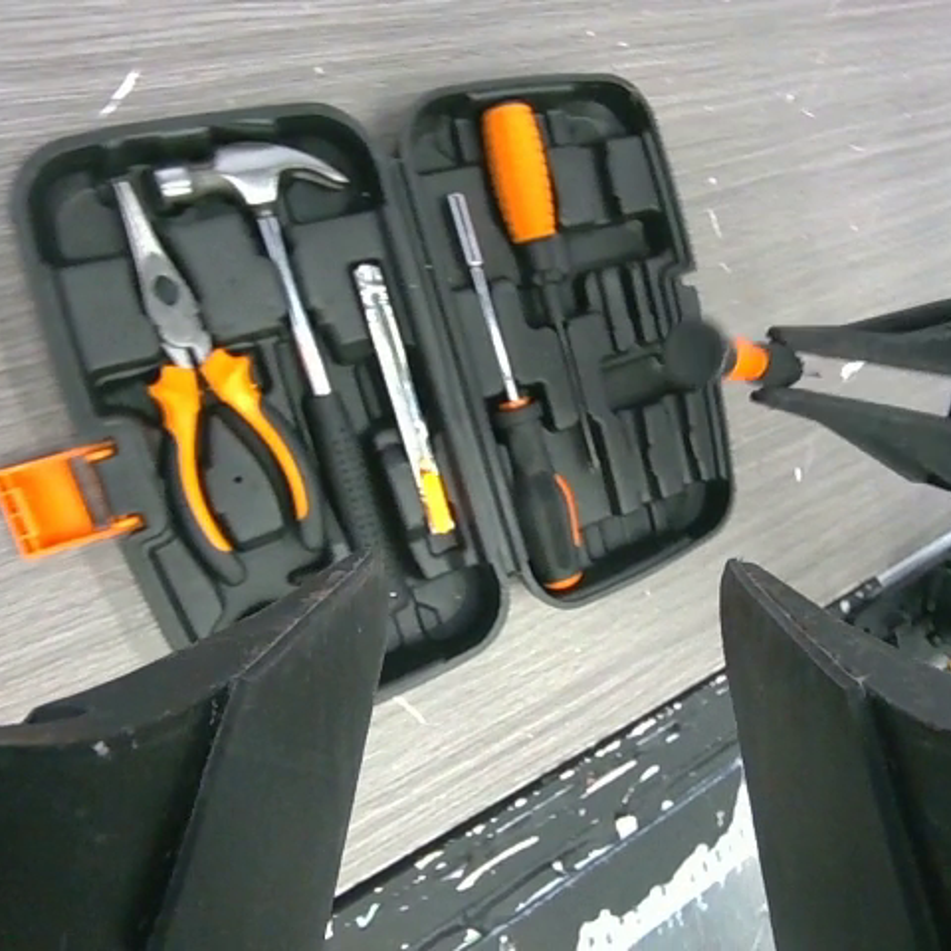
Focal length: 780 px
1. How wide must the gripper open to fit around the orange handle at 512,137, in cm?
2.7 cm
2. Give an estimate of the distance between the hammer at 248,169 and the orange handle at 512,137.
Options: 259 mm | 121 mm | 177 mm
121 mm
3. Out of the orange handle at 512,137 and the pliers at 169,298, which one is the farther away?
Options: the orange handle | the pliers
the orange handle
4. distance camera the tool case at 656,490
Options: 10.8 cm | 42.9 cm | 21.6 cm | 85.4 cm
42.9 cm
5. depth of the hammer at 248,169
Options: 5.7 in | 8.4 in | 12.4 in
12.4 in
